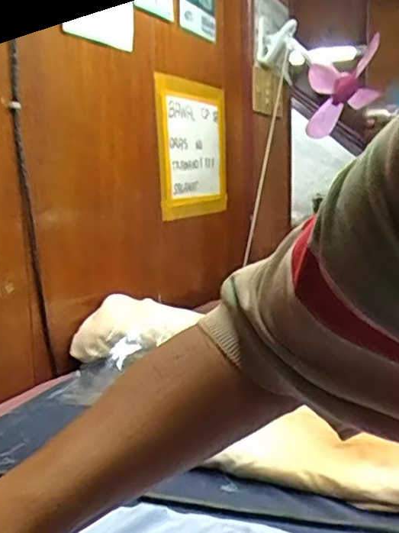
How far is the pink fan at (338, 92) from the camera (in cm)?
161.5
